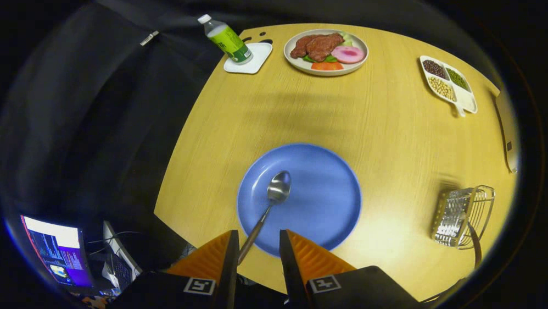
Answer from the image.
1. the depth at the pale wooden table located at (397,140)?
259 mm
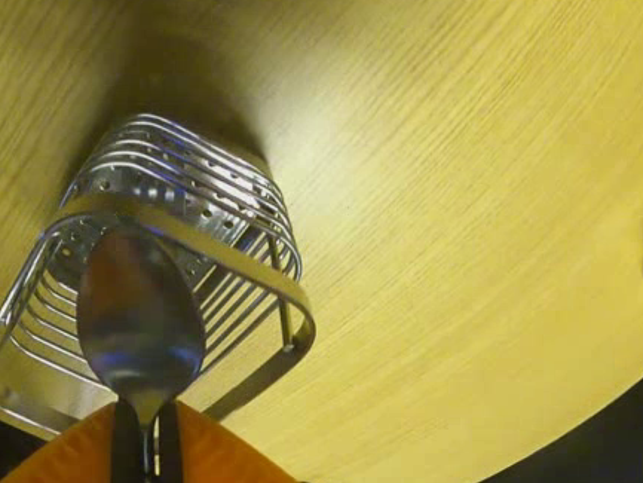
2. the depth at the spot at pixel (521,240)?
230 mm
